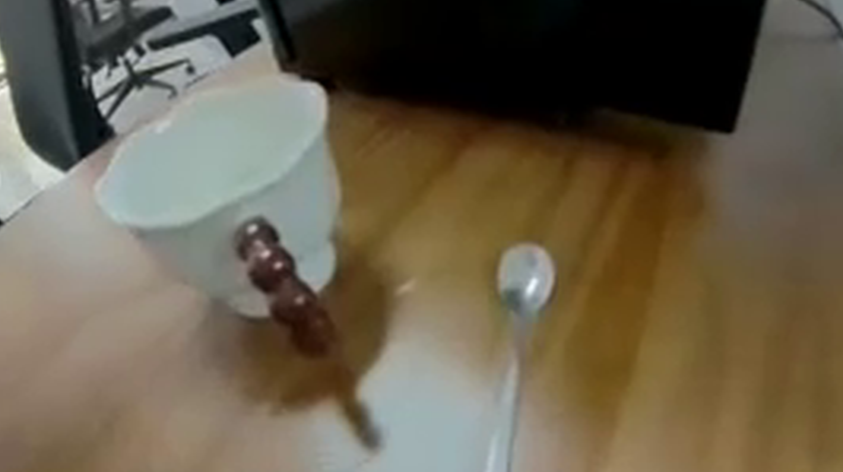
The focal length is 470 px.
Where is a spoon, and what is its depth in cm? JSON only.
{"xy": [511, 394], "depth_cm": 18.2}
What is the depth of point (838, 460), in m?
0.139
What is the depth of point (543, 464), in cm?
16.1
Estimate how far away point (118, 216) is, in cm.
15.6
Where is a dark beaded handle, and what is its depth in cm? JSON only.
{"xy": [280, 277], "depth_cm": 14.6}
